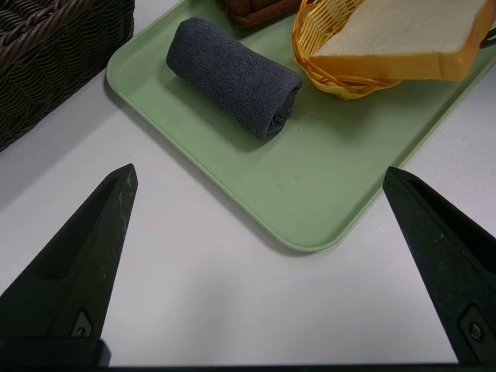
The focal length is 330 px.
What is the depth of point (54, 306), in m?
0.066
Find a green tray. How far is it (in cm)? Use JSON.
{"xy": [303, 179], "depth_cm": 27.6}
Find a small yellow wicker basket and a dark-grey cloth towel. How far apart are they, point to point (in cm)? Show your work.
Small yellow wicker basket: pixel (324, 14), depth ≈ 28.1 cm
Dark-grey cloth towel: pixel (248, 84), depth ≈ 25.5 cm
Difference in the image plane ≈ 9.4 cm
Depth difference = 28.1 - 25.5 = 2.6 cm
Total distance = √(difference in the image plane² + depth difference²) = √(9.4² + 2.6²) = 9.8 cm
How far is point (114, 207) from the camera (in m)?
0.099
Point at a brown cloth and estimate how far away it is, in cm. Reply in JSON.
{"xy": [250, 14], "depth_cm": 30.5}
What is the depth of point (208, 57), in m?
0.268
